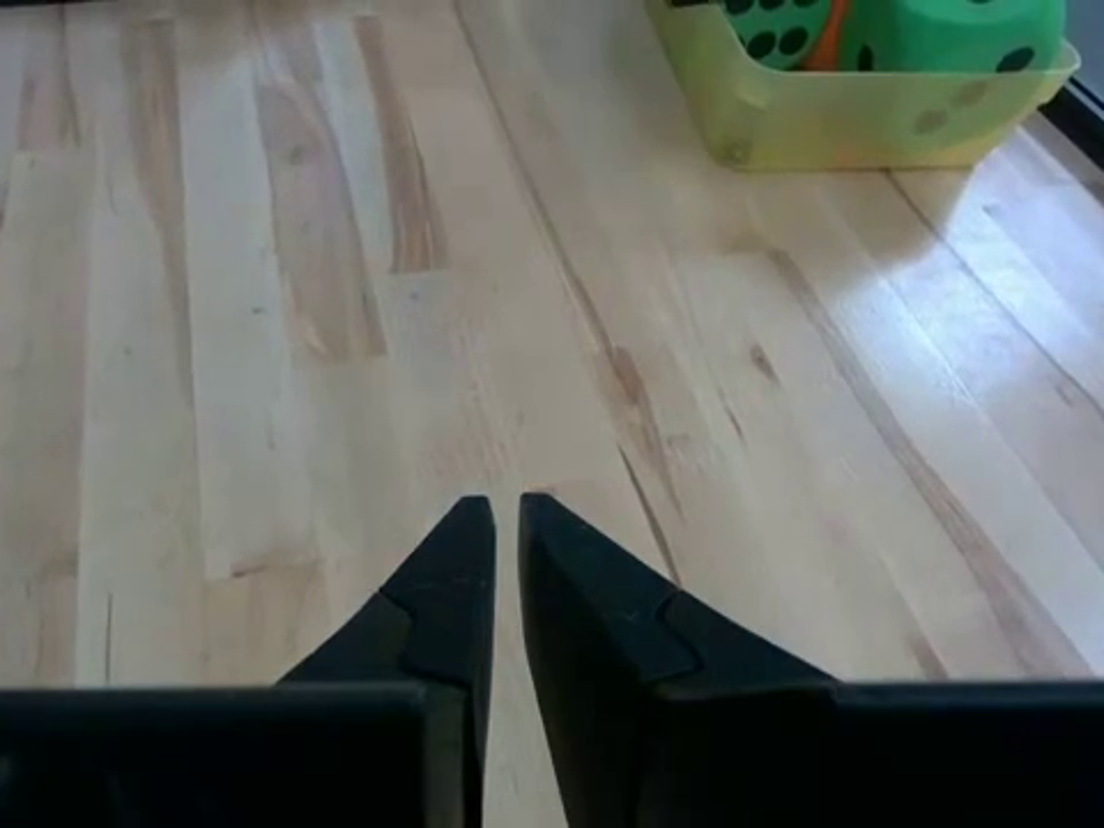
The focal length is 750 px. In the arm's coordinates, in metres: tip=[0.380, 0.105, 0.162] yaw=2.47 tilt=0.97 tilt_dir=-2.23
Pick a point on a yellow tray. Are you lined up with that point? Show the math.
Yellow tray: pixel (780, 118)
Going straight down, the gripper lands at: (483, 764)
Error right in the picture ≈ 0.163 m
Error up in the picture ≈ 0.304 m
Picture right, in the arm's axes = (cos(yaw), sin(yaw)) = (cos(2.47), sin(2.47)) = (-0.783, 0.622)
Picture up, in the arm's axes = (-sin(yaw), cos(yaw)) = (-0.622, -0.783)
Move = error right × picture right + error up × picture up = 0.163 × (-0.783, 0.622) + 0.304 × (-0.622, -0.783) = (-0.317, -0.137) m
Goal = tip + move = (0.380, 0.105) + (-0.317, -0.137) = (0.063, -0.032) m
Distance to move = √((-0.317)² + (-0.137)²) = 0.345 m
Lined up (within 0.02 m)? 0.345 ≥ 0.02, so no
